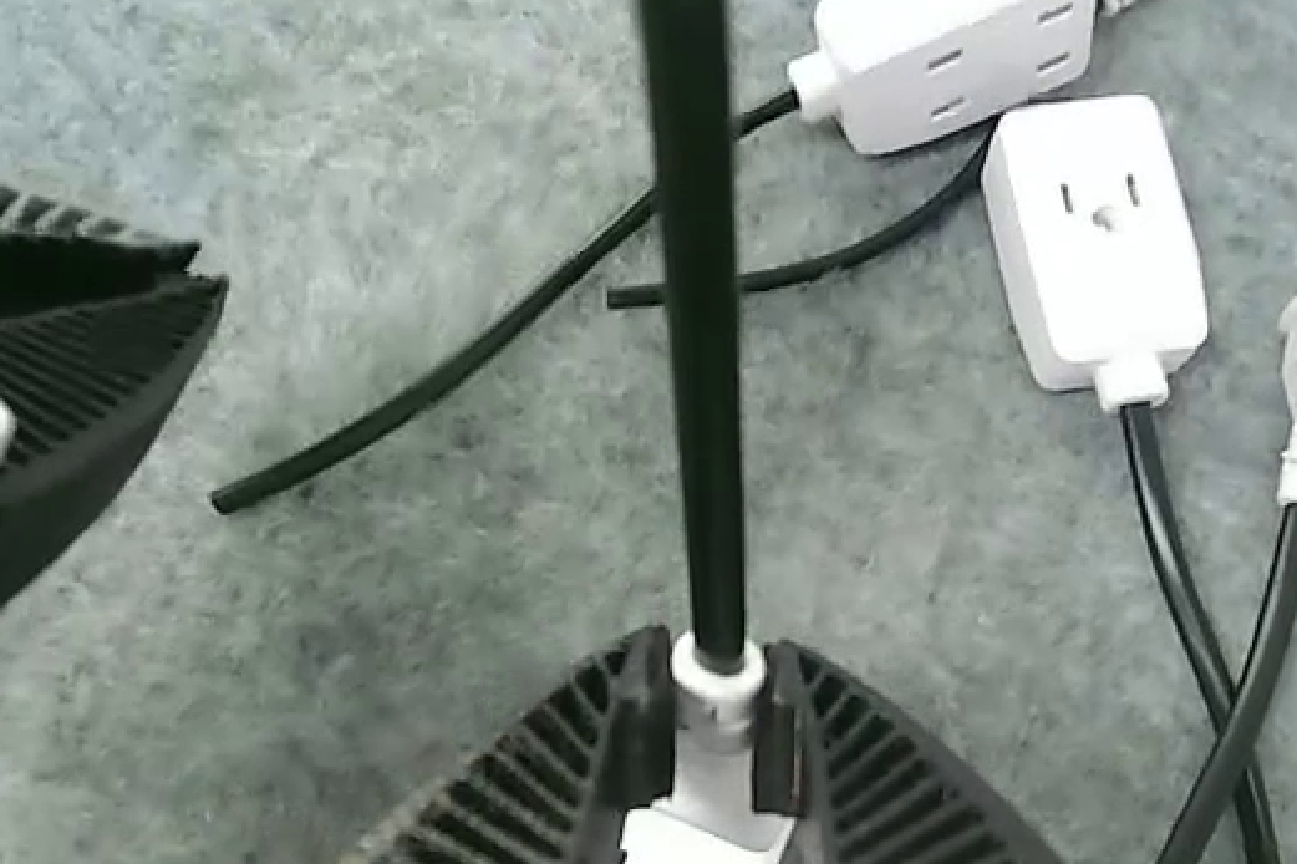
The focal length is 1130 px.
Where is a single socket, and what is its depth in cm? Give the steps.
Position in the image: (1101, 230)
Edges: (1063, 103), (1131, 399)
Apparent span = √((1131 − 1063)² + (399 − 103)²) = 304 px
True span ≈ 5.7 cm
Depth = focal length × true span ÷ apparent span = 1130 × 5.7 ÷ 304 = 21.2 cm
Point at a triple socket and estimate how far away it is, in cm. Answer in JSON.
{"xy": [947, 56], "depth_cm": 20.4}
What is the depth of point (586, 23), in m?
0.241
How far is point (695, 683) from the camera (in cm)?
12.2
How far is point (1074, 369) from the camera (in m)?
0.203
